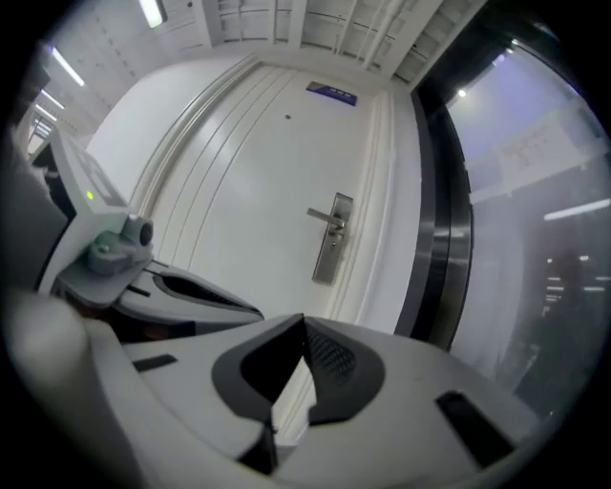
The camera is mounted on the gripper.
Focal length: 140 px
I'd like the distance from the camera to pixel (286, 327).
Answer:
8.5 cm
I'd like the distance from the camera to pixel (326, 194).
Answer:
50.7 cm
I'd like the distance from the camera to pixel (252, 200).
Answer:
47.0 cm
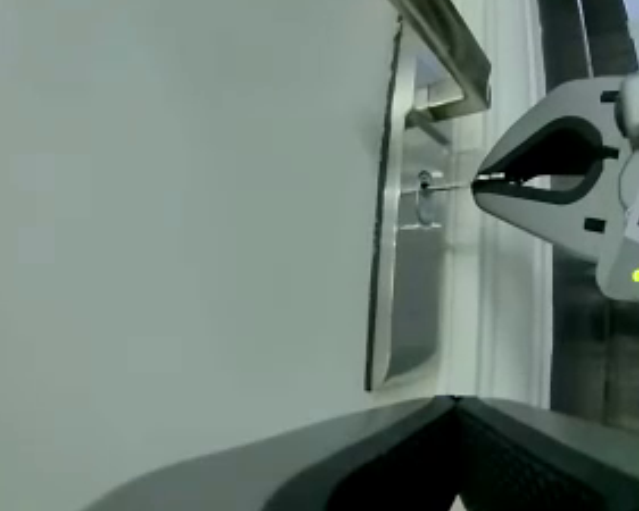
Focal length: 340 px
I'd like the distance from the camera to pixel (421, 182).
Answer:
22.2 cm
I'd like the distance from the camera to pixel (465, 237).
Answer:
25.1 cm
I'd like the distance from the camera to pixel (376, 246).
Answer:
21.0 cm
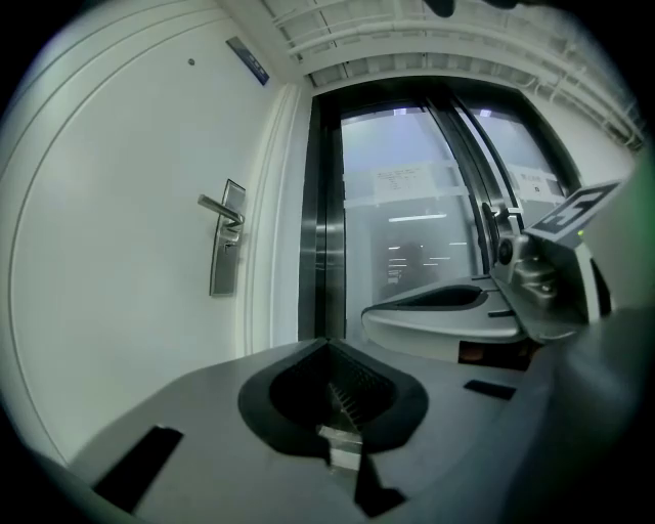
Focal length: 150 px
I'd like the distance from the camera to pixel (226, 192).
Answer:
36.6 cm
I'd like the distance from the camera to pixel (257, 300).
Answer:
42.7 cm
I'd like the distance from the camera to pixel (367, 231).
Answer:
72.5 cm
